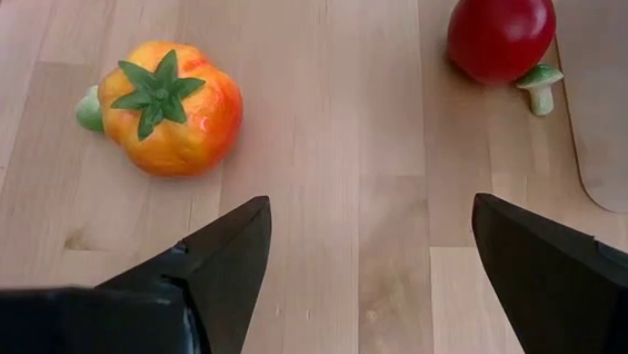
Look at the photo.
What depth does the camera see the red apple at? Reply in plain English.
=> The red apple has a depth from the camera of 23.1 cm.
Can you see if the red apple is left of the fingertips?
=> No.
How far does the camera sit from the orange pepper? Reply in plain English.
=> By my estimate, the orange pepper is 19.3 cm from the camera.
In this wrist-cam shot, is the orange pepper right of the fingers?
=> No.
